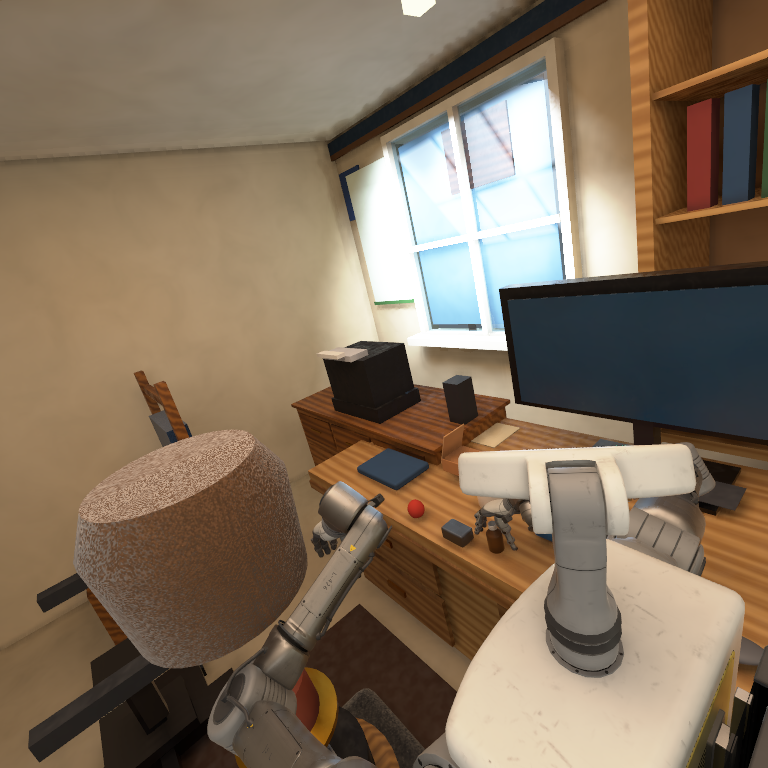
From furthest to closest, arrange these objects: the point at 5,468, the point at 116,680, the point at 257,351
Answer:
the point at 257,351 > the point at 5,468 > the point at 116,680

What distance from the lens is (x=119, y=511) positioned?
0.689 meters

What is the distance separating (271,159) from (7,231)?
5.668ft

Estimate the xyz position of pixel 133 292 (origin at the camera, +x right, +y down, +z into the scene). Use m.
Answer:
(-1.624, -0.593, 2.694)

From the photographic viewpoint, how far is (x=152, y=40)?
5.049 ft

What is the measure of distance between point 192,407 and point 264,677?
8.705 ft

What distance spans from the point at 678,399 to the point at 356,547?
3.465ft

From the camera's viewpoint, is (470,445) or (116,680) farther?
(470,445)

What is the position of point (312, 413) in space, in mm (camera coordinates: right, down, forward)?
(-441, 182, 2563)

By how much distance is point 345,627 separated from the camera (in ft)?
6.702

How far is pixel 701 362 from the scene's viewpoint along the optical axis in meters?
1.140

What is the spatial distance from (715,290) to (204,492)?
1270mm

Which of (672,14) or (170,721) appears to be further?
(170,721)

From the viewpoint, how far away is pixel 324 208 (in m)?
3.472

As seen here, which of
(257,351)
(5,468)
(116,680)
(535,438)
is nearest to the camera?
(116,680)

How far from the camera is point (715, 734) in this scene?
377mm

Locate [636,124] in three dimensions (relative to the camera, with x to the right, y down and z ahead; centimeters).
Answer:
(78.4, -80.6, 129.0)

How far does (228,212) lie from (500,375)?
7.518 feet

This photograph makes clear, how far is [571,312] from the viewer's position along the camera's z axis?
1.368 metres

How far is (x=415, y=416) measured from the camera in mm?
2116

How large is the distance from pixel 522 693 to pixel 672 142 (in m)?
1.696

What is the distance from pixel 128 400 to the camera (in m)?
2.742

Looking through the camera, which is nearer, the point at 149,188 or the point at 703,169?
the point at 703,169
